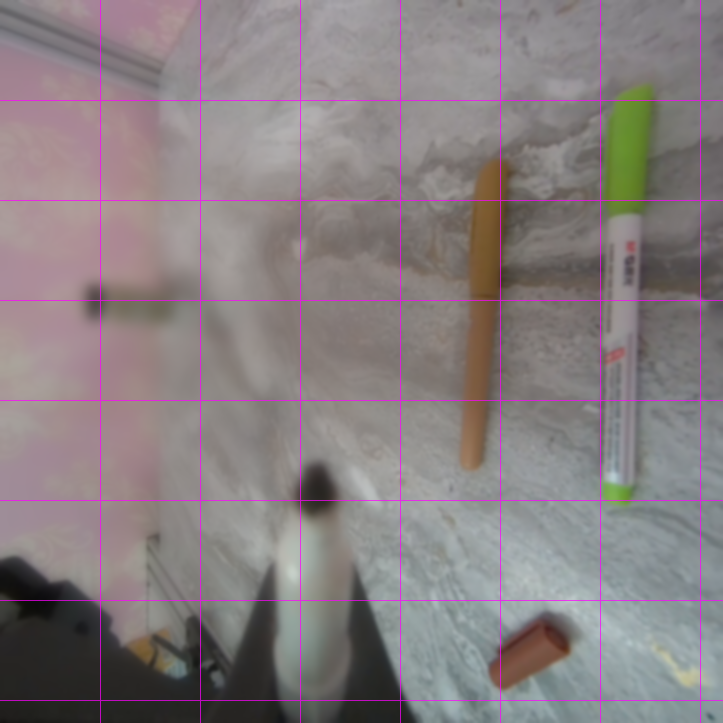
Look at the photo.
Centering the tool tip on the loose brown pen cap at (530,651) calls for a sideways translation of 3.8 inches right.
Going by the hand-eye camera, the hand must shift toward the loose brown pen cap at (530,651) down.
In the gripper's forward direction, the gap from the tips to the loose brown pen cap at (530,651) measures 1.6 inches.
